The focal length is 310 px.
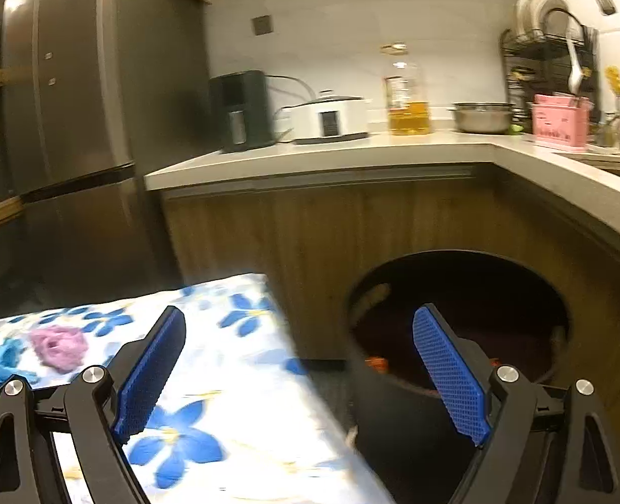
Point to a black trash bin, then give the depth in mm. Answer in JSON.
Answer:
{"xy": [418, 427], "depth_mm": 187}

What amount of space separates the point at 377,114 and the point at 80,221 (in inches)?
46.34

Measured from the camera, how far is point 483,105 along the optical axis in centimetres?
87.5

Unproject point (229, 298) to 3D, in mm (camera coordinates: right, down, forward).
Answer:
(-123, 73, 464)

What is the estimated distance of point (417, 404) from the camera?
0.581ft

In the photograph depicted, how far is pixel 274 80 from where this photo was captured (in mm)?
1158

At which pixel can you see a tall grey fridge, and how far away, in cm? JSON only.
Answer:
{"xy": [93, 75], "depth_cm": 59.8}

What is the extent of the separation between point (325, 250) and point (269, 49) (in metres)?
0.915

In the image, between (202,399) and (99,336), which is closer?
(202,399)

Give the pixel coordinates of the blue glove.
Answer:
(5, 362)

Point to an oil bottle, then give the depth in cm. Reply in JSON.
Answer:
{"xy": [408, 98], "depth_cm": 92.8}

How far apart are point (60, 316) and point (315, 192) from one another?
648 millimetres

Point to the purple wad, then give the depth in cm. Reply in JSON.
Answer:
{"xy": [59, 347], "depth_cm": 28.5}

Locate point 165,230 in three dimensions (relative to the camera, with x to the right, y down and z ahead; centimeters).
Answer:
(-46.3, -6.5, 92.0)

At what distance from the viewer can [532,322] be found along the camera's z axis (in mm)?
270

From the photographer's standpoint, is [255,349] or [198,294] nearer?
[255,349]

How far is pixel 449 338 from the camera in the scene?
0.307ft

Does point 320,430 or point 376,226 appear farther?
point 376,226

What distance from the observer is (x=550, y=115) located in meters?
0.536

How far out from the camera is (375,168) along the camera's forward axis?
0.736 m

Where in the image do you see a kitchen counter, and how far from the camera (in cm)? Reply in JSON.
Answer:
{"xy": [351, 154], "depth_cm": 72.0}

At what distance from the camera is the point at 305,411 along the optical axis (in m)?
0.266

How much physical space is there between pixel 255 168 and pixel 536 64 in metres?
1.256
